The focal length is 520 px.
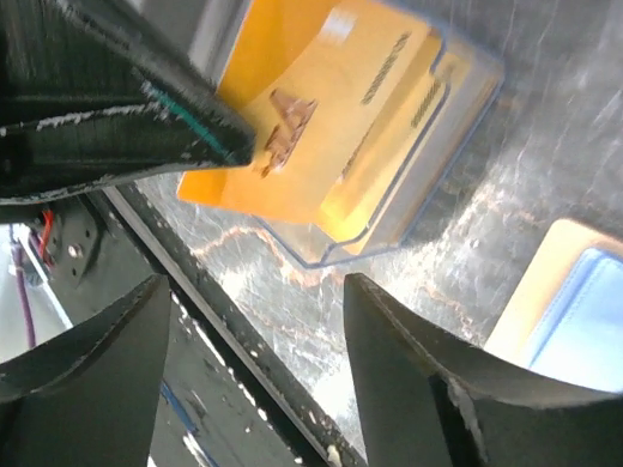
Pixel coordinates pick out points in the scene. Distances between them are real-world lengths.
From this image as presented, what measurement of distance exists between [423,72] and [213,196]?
86 mm

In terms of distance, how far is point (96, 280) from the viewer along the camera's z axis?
0.40 m

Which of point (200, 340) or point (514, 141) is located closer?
point (514, 141)

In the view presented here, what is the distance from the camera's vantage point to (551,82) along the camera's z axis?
199 mm

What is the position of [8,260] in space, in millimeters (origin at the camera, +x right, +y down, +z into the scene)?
(-307, 27, 497)

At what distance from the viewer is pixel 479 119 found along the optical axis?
8.49 inches

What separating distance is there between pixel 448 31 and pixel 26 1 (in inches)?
6.50

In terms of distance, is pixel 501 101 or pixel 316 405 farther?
pixel 316 405

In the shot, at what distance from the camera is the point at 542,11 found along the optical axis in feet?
0.65

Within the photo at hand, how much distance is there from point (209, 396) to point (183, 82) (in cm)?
23.9

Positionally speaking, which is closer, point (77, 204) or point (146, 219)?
point (146, 219)

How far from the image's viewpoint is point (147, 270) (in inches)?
14.03

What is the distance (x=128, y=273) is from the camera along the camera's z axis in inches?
14.60

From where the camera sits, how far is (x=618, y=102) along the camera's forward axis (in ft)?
0.61

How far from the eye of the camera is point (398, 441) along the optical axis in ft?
0.31

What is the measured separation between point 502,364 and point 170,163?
4.43 inches

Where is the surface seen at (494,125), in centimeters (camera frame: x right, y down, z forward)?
(7.2, -4.3, 21.2)

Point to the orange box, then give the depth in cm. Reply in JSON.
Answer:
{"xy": [319, 115], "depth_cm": 17.3}
